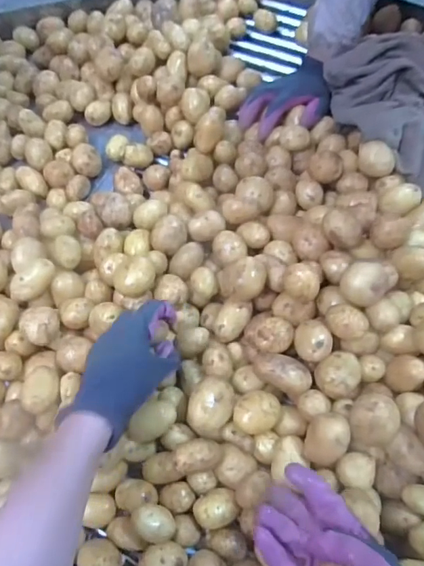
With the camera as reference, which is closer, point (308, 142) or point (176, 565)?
point (176, 565)

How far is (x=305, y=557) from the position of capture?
0.372 m

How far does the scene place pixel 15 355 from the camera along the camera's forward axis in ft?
1.709

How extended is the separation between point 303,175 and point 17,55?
21.77 inches

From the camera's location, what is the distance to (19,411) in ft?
1.569

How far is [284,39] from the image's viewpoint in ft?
2.751

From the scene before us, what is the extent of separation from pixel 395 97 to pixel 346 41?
0.387 ft

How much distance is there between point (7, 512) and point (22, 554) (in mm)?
32

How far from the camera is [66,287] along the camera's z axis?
55.3cm

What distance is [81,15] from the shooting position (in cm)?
82.5

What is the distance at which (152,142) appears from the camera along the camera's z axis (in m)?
0.691

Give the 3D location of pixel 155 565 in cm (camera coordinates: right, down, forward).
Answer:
(-5.5, 27.4, 41.2)

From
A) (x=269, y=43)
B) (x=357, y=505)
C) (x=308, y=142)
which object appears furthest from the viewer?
(x=269, y=43)

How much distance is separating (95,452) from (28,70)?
705mm

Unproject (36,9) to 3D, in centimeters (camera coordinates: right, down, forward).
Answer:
(-31.5, -48.5, 82.7)

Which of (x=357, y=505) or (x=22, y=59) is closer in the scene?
(x=357, y=505)

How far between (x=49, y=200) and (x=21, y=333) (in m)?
0.223

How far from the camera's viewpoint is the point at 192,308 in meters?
0.551

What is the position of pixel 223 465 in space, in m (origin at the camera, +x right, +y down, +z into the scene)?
(0.012, 0.195, 0.466)

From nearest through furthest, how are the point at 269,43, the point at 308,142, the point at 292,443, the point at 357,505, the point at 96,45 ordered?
the point at 357,505 → the point at 292,443 → the point at 308,142 → the point at 96,45 → the point at 269,43

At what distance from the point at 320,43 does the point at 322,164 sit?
0.716 ft

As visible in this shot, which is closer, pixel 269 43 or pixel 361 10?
pixel 361 10

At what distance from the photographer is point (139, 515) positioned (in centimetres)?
42.0
